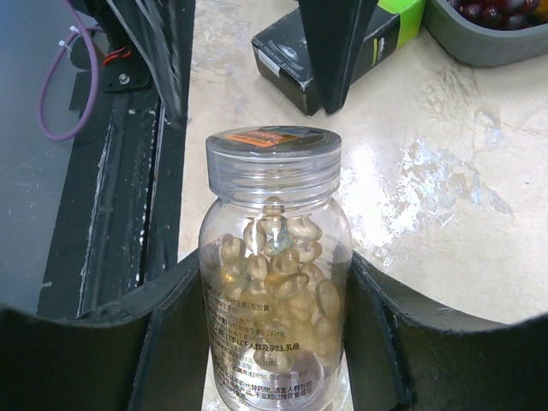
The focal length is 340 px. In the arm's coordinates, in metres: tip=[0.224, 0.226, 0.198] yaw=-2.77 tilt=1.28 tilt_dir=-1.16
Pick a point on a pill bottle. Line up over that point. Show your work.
Pill bottle: at (276, 237)
Spot straight below the gripper: (277, 251)
Offset right in the picture ≈ 0.009 m
Offset up in the picture ≈ -0.012 m (measured parallel to the ground, though from here the point appears above the landing spot)
Picture right, in the arm's axes = (cos(yaw), sin(yaw)) = (cos(-2.77), sin(-2.77)) = (-0.932, -0.363)
Picture up, in the arm's axes = (-sin(yaw), cos(yaw)) = (0.363, -0.932)
Move = offset right * picture right + offset up * picture up = 0.009 * (-0.932, -0.363) + (-0.012) * (0.363, -0.932) = (-0.013, 0.008) m
New position = tip + move = (0.224, 0.226) + (-0.013, 0.008) = (0.211, 0.234) m
Distance to move = sqrt((-0.013)^2 + 0.008^2) = 0.015 m
Already lined up (within 0.02 m)? 0.015 < 0.02, so yes
